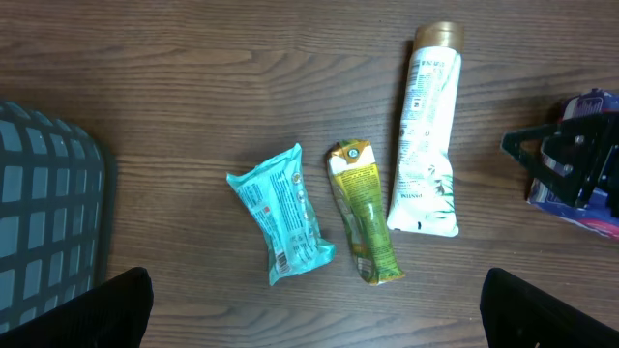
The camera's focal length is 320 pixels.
(1) From the gripper's fingertips, what is the position of the barcode label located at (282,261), in centimeters? Axes: x right, y down, z forward.
Solution: (-2.8, 5.4, 22.4)
(2) Give the position of the pale green plastic wipes pack in the camera frame (x right, y down, z forward), in centimeters.
Solution: (-4.2, 1.4, 31.6)
